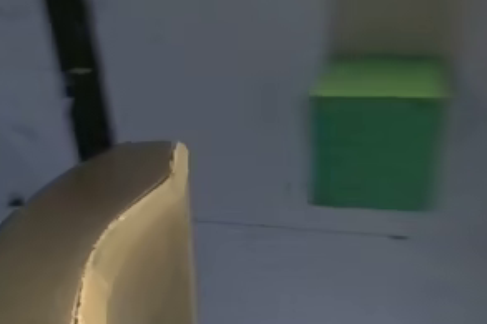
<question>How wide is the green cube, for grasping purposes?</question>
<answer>3.7 cm</answer>
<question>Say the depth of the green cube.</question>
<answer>19.5 cm from the camera.</answer>
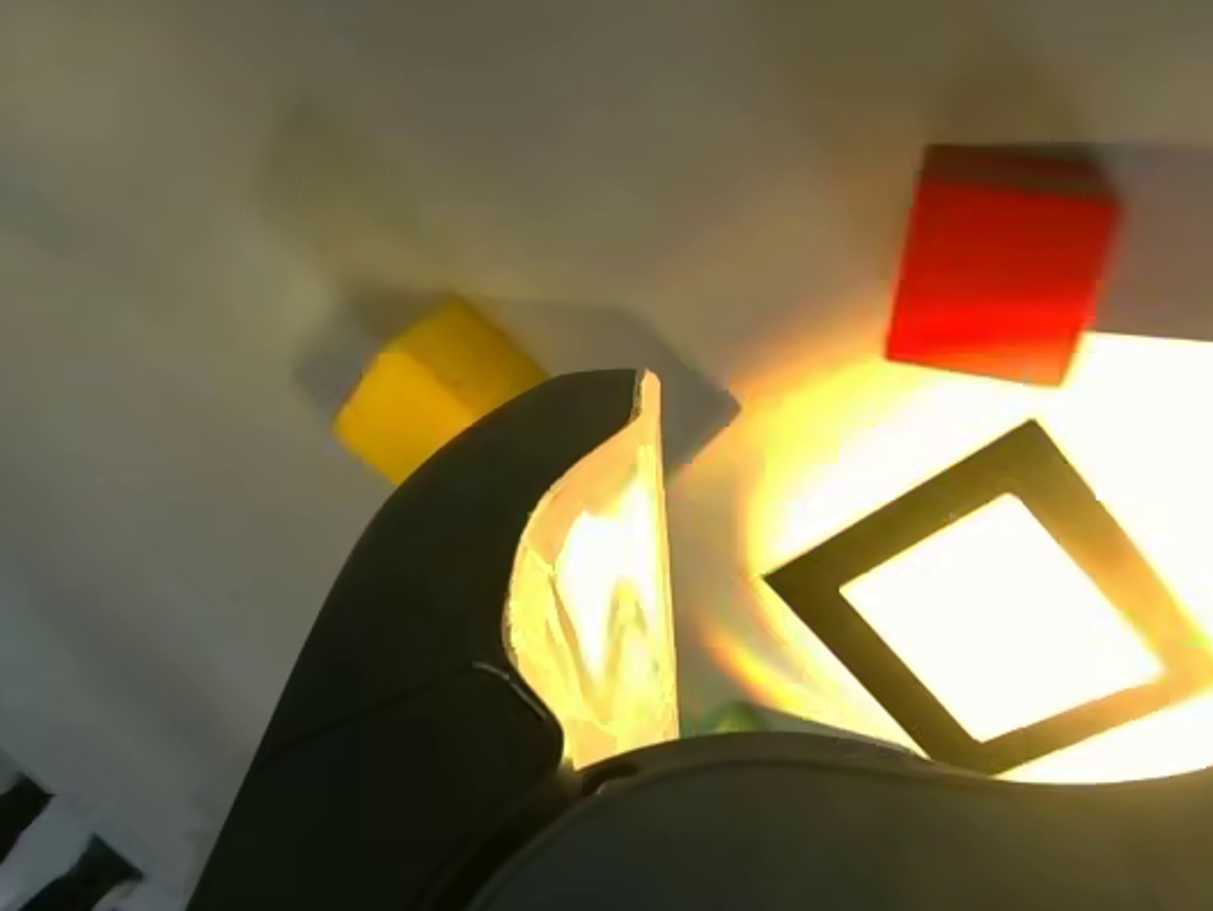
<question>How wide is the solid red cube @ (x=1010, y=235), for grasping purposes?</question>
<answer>4.1 cm</answer>
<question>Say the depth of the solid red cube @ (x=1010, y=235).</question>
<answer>19.3 cm from the camera.</answer>
